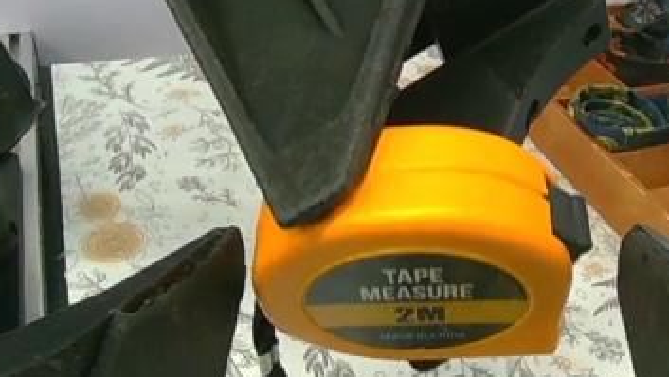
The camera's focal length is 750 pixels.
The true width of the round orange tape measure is 5.6 centimeters.
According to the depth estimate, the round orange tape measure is 11.7 centimeters from the camera.
